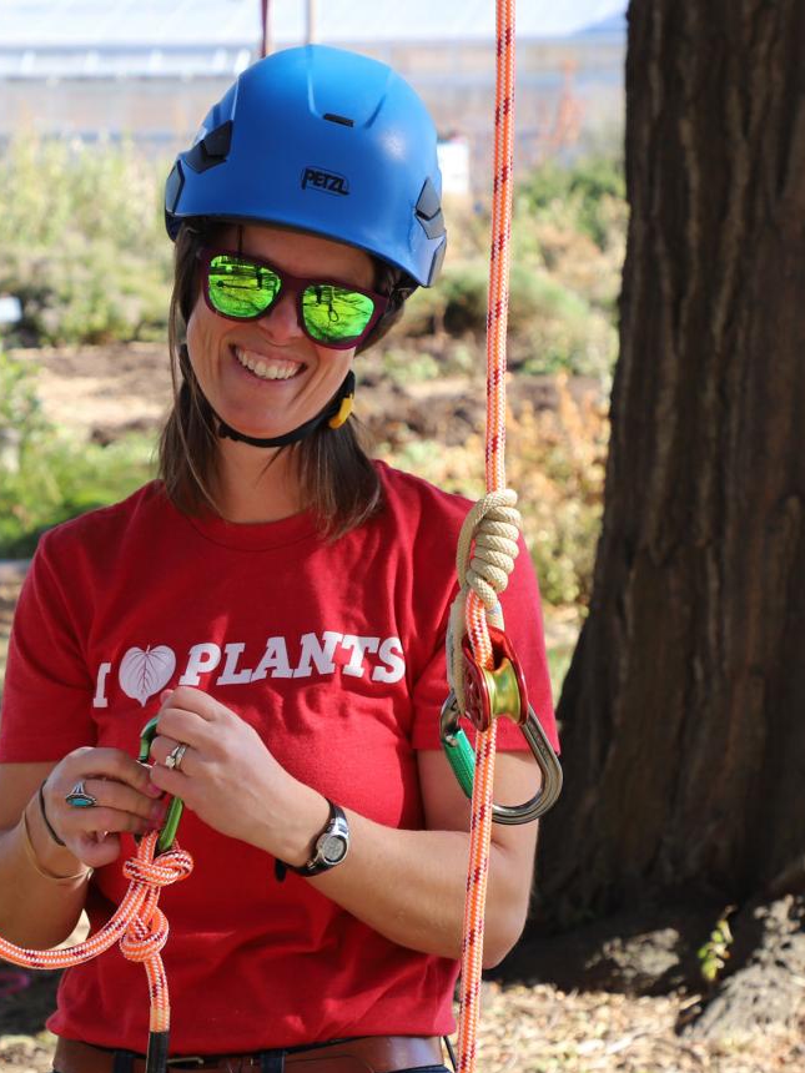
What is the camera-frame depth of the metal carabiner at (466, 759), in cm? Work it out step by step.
Opposite edges: (521, 703), (521, 824)
True size across the view: about 9.8 cm
Size in pixels = 824 - 703 = 121 px
Focal length: about 2260 px
Distance = focal length * true size / size in pixels = 2260 * 9.8 / 121 = 183.0 cm
